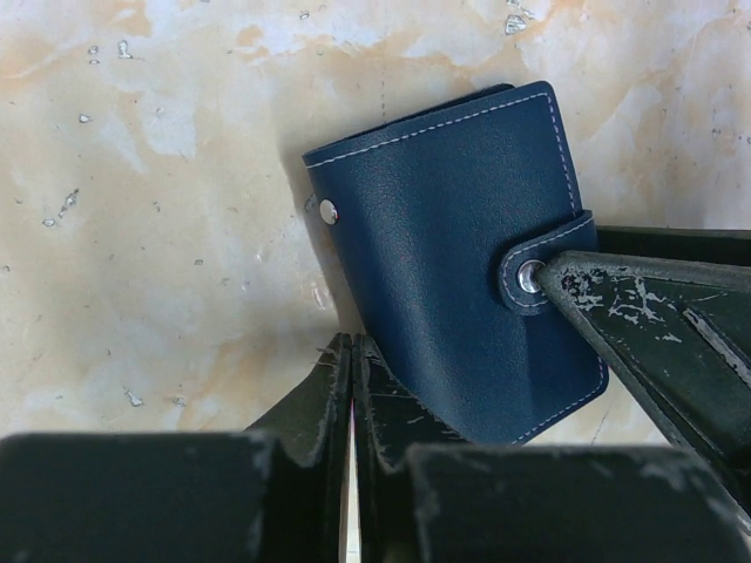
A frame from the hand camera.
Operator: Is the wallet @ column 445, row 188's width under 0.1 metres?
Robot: Yes
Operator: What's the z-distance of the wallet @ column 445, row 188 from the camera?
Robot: 13.6 centimetres or so.
